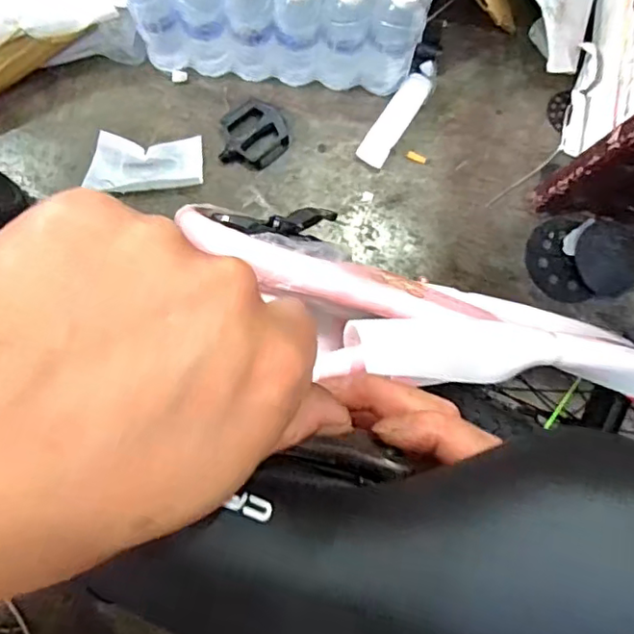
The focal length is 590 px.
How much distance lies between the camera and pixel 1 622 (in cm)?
72.6

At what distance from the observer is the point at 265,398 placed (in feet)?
0.501

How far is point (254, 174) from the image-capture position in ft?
2.744

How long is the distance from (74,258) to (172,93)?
790 millimetres

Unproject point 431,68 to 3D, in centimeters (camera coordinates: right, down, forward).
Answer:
(17.2, -37.4, 86.2)

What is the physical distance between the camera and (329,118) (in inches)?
33.69

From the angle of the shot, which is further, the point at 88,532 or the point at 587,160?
the point at 587,160

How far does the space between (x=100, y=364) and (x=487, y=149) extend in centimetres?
85.0

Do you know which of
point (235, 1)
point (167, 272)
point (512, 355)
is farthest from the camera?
point (235, 1)

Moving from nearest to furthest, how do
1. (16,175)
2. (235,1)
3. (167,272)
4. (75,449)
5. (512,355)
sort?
(75,449)
(167,272)
(512,355)
(235,1)
(16,175)

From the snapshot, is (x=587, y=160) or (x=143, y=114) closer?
(x=587, y=160)

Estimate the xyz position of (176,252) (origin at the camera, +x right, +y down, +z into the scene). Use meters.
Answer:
(-0.037, -0.017, 0.151)

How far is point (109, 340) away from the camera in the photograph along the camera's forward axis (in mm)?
134

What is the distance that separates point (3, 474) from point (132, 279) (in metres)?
0.050

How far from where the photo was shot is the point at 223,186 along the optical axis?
0.823 metres

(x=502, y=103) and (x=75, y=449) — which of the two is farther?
(x=502, y=103)

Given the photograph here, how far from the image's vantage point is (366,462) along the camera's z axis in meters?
0.235

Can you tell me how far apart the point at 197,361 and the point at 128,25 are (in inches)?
31.44

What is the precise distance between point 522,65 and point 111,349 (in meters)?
0.920

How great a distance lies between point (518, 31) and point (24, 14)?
711 millimetres

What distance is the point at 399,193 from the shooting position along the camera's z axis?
0.843 metres

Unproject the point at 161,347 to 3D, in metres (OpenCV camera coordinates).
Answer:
(-0.037, 0.007, 0.139)

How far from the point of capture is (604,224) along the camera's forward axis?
0.850m
